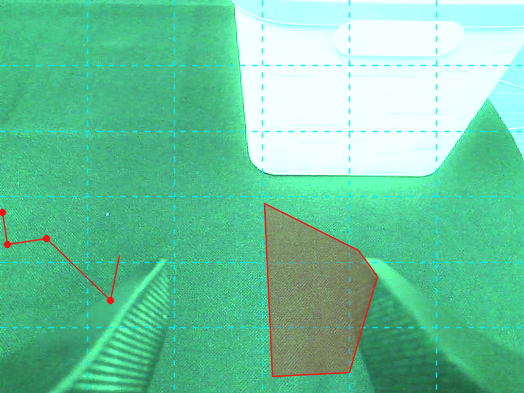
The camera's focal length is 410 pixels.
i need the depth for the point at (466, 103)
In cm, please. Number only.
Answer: 36.1
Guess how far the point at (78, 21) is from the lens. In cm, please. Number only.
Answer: 62.6
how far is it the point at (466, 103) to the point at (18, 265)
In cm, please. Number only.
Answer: 42.7
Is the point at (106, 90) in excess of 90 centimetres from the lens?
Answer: no
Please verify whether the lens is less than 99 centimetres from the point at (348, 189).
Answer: yes
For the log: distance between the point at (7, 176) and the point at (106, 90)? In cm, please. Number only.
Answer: 15.9
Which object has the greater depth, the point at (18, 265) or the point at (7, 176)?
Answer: point at (7, 176)
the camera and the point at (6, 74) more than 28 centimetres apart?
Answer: yes
